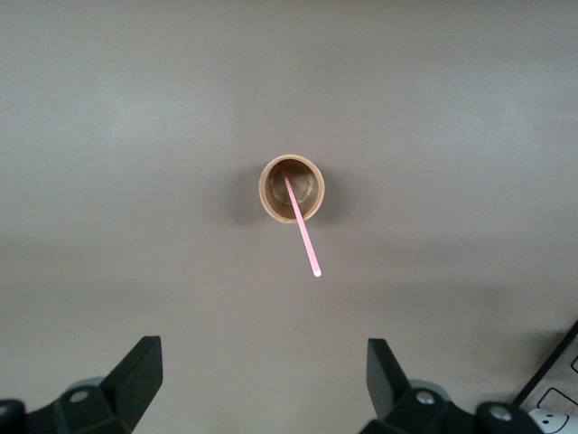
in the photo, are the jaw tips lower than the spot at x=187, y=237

Yes.

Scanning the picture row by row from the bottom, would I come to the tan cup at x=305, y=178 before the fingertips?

No.

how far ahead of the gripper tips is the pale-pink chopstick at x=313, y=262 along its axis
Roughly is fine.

That'd be 20 cm.

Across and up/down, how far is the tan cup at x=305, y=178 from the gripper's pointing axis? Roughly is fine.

You'd move 4 cm right and 8 cm up.

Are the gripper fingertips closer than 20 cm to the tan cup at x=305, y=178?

no

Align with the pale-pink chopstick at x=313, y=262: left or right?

It's right for the pale-pink chopstick at x=313, y=262.

